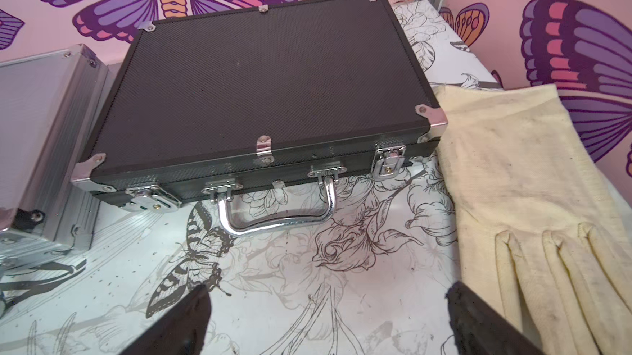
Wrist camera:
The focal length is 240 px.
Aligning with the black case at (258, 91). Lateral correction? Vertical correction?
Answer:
2.6 in left, 1.6 in up
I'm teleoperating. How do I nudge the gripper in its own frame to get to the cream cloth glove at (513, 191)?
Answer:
6.1 in right, 1.0 in down, 4.3 in forward
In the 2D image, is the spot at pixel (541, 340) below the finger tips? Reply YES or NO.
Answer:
YES
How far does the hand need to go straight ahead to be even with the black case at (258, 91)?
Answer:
6.4 in
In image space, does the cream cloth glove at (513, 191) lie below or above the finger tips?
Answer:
above
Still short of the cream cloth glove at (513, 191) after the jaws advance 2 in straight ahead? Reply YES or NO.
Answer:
YES
